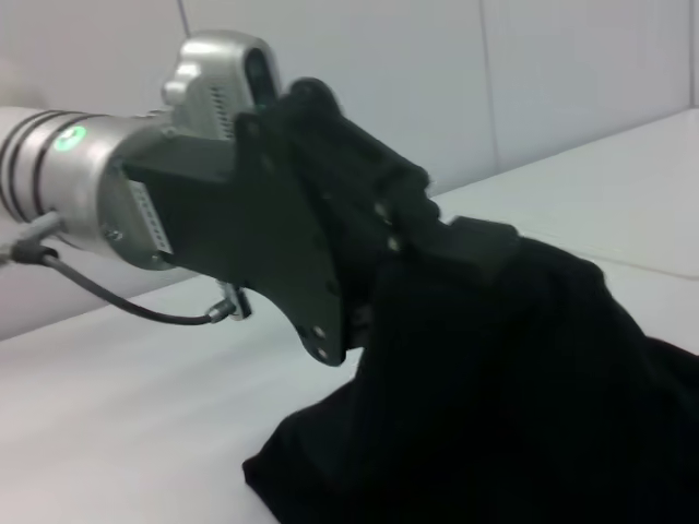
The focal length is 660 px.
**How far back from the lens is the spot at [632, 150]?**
Its depth is about 36.4 inches.

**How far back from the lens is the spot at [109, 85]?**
Its depth is about 27.1 inches.

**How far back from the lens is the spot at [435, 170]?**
Its depth is about 35.7 inches.

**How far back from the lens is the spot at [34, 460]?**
Its depth is about 17.0 inches.

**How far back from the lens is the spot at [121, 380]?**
Its depth is about 20.7 inches.

